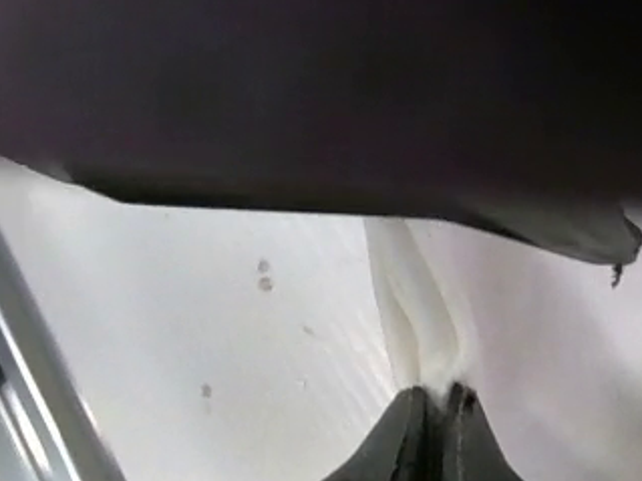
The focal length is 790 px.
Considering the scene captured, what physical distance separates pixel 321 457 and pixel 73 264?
0.362ft

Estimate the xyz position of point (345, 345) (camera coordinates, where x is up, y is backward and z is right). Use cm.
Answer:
(-2.8, -21.3, 0.7)

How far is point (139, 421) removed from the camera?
0.838ft

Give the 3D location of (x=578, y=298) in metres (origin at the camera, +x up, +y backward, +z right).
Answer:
(-0.013, -0.177, 0.059)

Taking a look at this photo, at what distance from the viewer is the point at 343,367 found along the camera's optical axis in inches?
8.40

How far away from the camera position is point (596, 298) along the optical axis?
0.572 feet

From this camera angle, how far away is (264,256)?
23.0cm

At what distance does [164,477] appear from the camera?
249 millimetres

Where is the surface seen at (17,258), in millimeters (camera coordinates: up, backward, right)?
(-7, -290, -101)

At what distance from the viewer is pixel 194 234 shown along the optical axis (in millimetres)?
245

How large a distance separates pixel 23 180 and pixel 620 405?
212 mm

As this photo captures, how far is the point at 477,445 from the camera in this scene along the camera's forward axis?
0.347 feet

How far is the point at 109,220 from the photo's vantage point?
0.868ft

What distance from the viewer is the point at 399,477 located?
97 millimetres

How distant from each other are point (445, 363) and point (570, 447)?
3.6cm

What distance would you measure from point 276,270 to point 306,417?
42 mm
